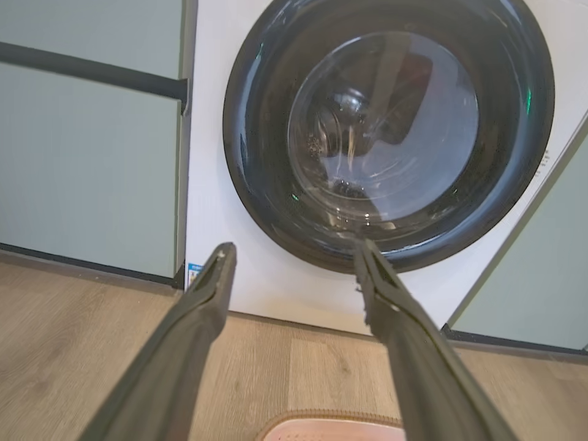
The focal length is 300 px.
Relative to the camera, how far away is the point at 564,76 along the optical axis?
41.6 cm

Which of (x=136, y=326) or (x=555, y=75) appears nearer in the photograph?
(x=555, y=75)

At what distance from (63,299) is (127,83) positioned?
0.523m

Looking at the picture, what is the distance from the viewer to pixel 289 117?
47.2cm

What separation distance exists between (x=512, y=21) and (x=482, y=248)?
1.268 feet

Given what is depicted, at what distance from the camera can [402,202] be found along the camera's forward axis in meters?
0.535

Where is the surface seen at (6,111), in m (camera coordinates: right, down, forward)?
(-0.486, -0.184, 0.493)

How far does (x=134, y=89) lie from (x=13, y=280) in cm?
58.3

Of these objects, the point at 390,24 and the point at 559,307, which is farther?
the point at 559,307

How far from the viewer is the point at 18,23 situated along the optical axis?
1.366 feet

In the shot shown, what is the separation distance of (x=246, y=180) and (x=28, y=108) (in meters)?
0.383

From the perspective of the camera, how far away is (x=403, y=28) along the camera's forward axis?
39.5cm

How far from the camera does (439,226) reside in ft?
1.709

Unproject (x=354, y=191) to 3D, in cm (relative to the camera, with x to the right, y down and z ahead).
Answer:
(11.1, -5.3, 54.3)

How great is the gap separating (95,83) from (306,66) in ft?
1.078

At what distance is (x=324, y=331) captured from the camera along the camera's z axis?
74.1 centimetres

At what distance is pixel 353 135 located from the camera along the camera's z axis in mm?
499

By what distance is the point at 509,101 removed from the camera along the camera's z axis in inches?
16.26

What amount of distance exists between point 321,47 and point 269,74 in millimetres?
84

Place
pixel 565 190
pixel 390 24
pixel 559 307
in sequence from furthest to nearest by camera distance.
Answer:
pixel 559 307 → pixel 565 190 → pixel 390 24

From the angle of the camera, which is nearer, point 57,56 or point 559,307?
point 57,56

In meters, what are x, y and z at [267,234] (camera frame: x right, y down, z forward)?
(-0.047, 0.025, 0.541)

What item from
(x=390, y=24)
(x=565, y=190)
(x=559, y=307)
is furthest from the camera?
(x=559, y=307)
